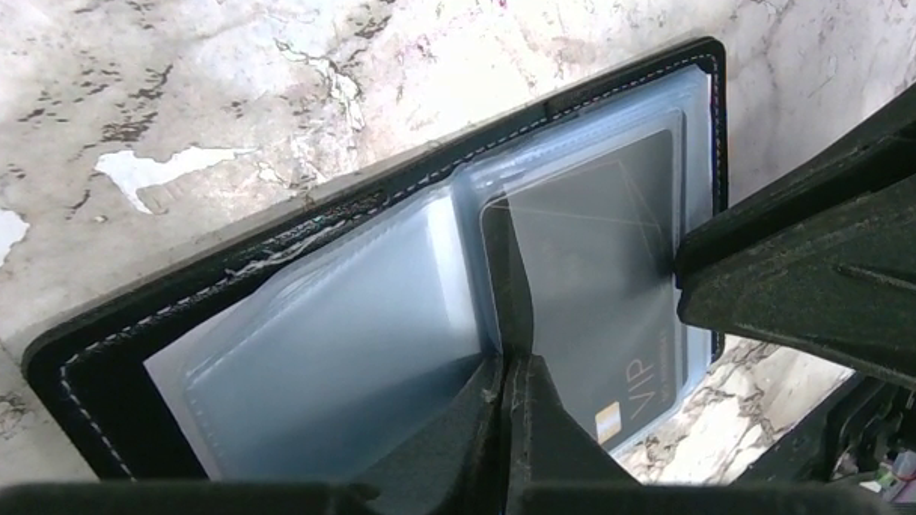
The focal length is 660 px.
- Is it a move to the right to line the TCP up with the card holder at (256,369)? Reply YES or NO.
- NO
